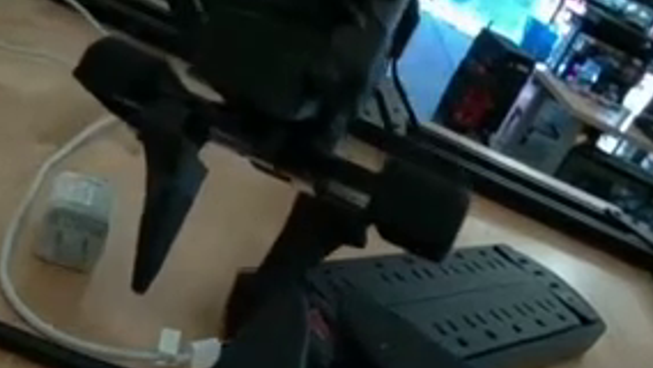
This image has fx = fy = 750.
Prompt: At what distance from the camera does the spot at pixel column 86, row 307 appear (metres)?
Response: Around 0.336 m.

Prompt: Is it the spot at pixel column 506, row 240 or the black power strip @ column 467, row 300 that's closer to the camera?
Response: The black power strip @ column 467, row 300.

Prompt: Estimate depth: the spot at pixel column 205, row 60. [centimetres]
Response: Around 28.1 cm.

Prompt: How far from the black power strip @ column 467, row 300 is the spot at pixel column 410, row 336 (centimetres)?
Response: Around 38.4 cm.

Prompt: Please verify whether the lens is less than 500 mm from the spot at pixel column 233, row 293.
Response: Yes.

